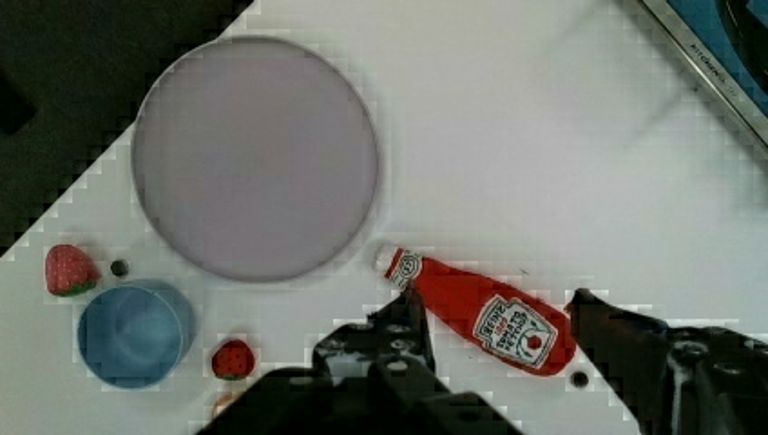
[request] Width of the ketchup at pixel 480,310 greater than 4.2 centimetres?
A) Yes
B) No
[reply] A
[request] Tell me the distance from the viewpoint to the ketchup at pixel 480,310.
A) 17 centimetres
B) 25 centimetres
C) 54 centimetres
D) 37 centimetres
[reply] C
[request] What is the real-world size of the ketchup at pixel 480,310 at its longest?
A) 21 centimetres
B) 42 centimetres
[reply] A
